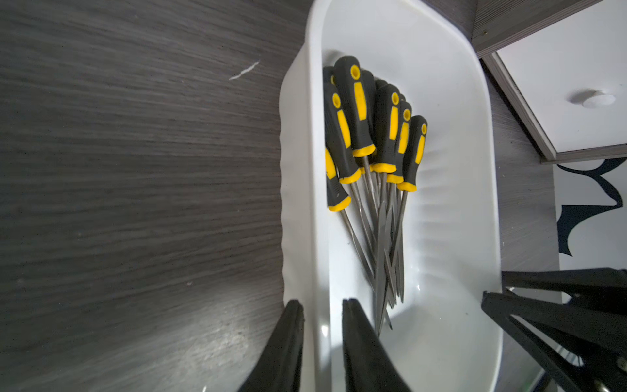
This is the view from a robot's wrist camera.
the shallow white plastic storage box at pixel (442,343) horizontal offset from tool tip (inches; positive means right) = 3.9
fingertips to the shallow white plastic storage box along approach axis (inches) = 1.6
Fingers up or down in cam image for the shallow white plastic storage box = down
